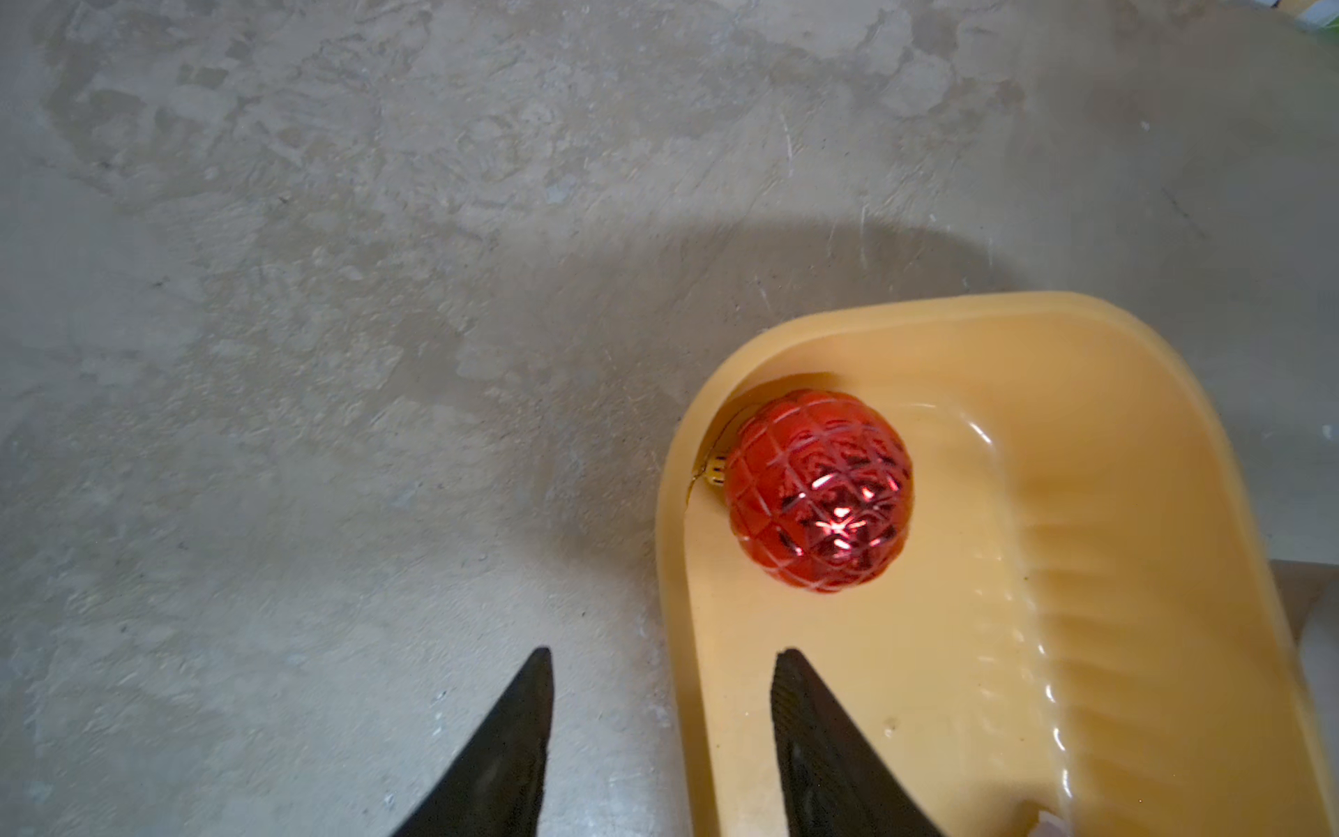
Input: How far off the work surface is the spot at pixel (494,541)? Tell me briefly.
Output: It's 0 millimetres up.
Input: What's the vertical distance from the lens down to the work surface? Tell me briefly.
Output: It's 167 millimetres up.
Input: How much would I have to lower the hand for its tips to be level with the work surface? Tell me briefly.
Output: I'd estimate 66 millimetres.
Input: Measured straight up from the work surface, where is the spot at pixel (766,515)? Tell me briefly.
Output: It's 43 millimetres up.
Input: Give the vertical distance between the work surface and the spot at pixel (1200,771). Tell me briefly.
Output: It's 37 millimetres up.
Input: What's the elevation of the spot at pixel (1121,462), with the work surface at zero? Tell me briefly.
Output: Its height is 41 millimetres.
